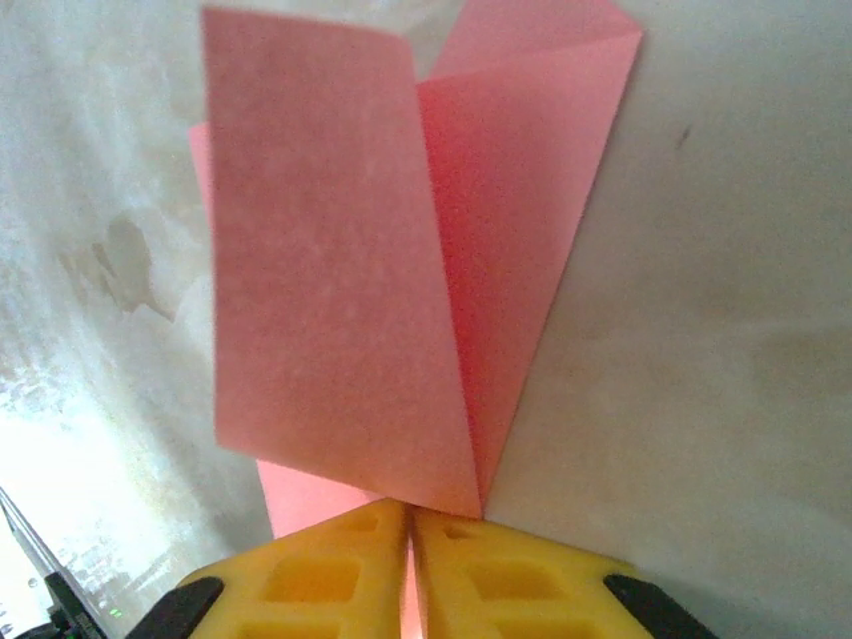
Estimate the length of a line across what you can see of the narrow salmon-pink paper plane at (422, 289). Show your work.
Physical size ≈ 6.0 cm
Opposite edges: (415, 79), (430, 506)
Apparent size = √((430 − 415)² + (506 − 79)²) = 427 px
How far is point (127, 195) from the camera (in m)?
0.128
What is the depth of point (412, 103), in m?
0.059
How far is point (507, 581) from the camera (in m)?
0.069
